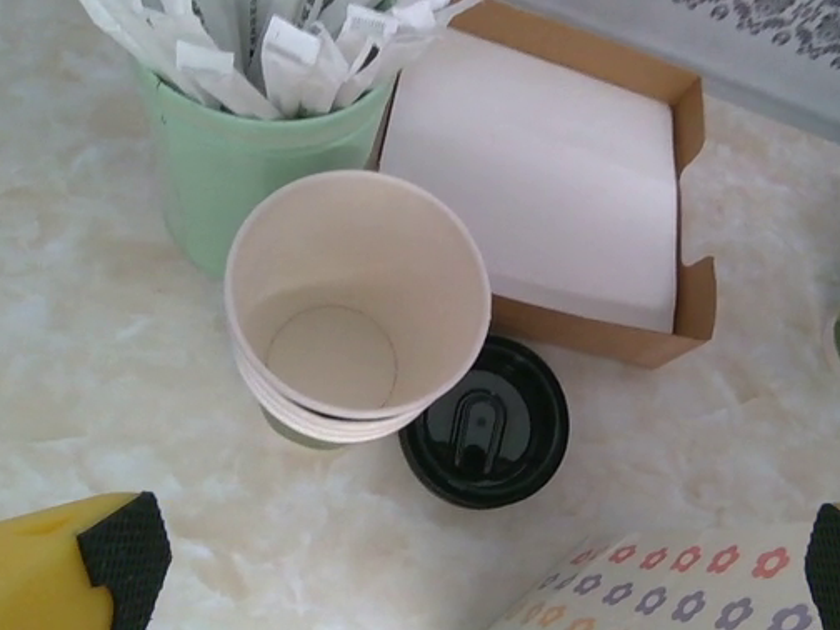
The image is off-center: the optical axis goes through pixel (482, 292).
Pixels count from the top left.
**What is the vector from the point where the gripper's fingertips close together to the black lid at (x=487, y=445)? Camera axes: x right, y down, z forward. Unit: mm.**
(2, 48, 258)

